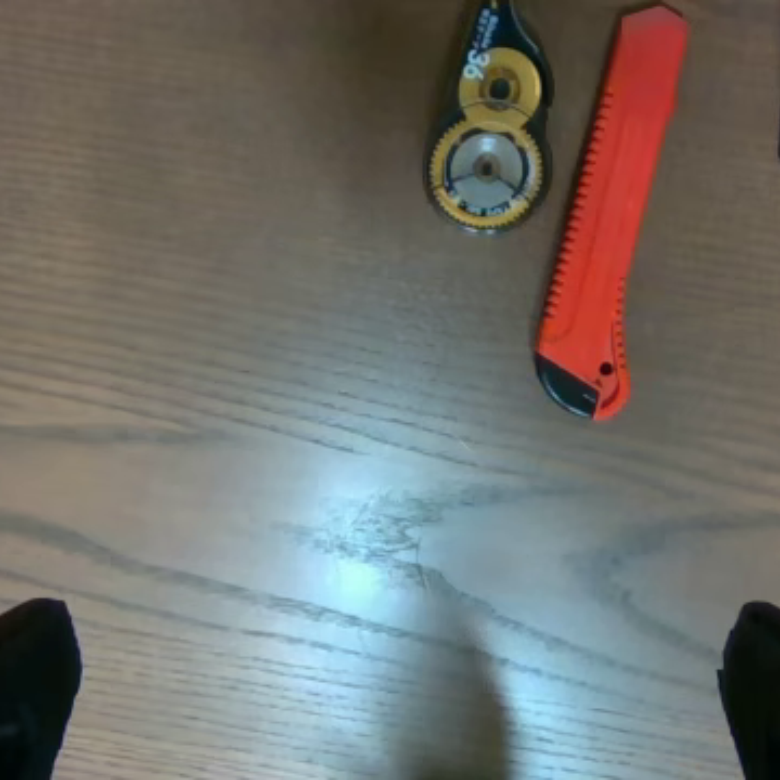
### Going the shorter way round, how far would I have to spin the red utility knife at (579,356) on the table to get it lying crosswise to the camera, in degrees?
83

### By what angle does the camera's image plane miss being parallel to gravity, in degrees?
79

